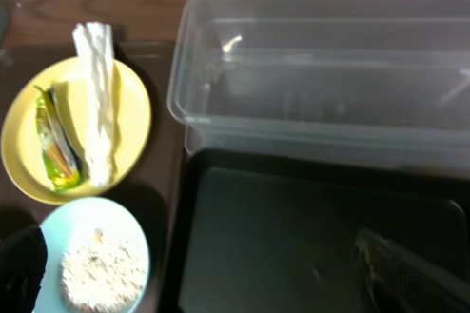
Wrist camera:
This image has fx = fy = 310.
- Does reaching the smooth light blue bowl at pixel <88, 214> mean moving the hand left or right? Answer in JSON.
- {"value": "left"}
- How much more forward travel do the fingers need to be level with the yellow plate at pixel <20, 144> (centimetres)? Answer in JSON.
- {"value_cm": 26.8}
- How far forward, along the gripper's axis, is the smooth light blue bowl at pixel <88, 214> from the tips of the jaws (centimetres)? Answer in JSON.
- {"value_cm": 17.8}
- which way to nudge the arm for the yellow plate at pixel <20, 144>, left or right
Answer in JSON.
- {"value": "left"}
